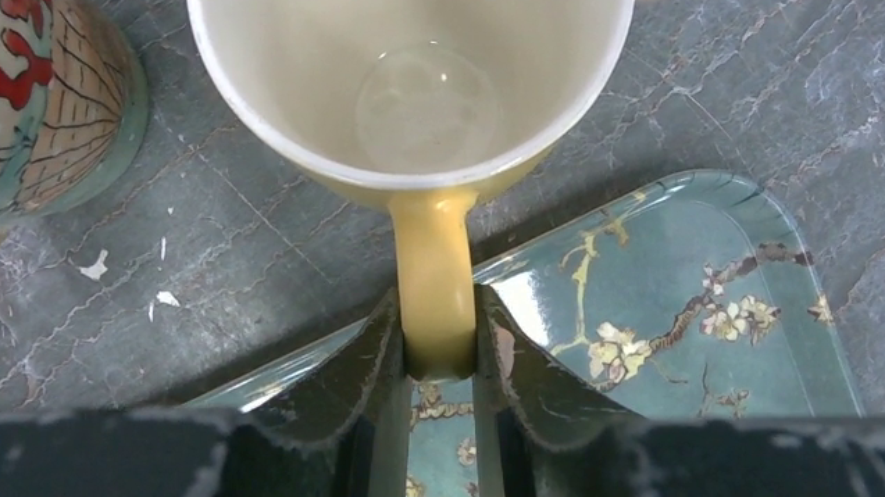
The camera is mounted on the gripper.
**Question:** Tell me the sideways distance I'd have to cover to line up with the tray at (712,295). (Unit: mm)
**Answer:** Right 104 millimeters

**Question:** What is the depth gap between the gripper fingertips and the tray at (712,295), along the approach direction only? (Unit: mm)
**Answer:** Roughly 46 millimeters

